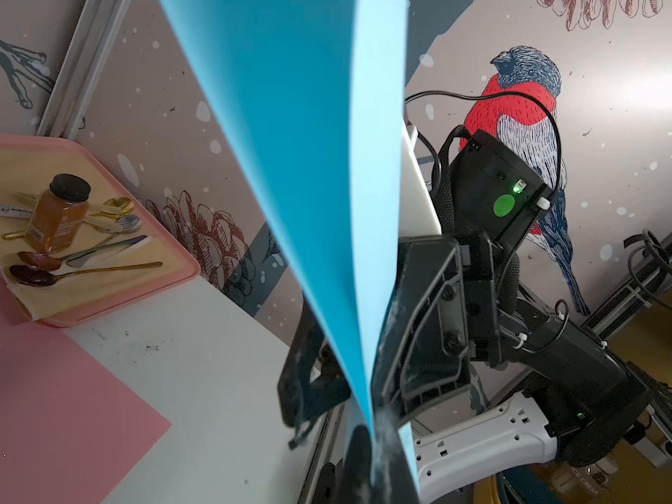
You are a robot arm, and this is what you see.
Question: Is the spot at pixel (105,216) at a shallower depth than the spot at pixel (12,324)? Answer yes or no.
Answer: no

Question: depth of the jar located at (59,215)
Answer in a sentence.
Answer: The jar located at (59,215) sits 20.9 inches from the camera.

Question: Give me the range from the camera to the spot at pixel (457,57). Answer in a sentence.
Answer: The distance between the lens and the spot at pixel (457,57) is 22.1 inches.

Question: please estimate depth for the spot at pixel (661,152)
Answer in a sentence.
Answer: The depth of the spot at pixel (661,152) is 20.7 inches.

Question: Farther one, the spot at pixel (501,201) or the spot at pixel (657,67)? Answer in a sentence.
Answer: Comparing the spot at pixel (501,201) with the spot at pixel (657,67), the object at greater depth is the spot at pixel (657,67).

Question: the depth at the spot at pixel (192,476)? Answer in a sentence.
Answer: The spot at pixel (192,476) has a depth from the camera of 18.2 inches.

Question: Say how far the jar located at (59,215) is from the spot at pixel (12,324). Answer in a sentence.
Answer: The jar located at (59,215) and the spot at pixel (12,324) are 5.5 inches apart.

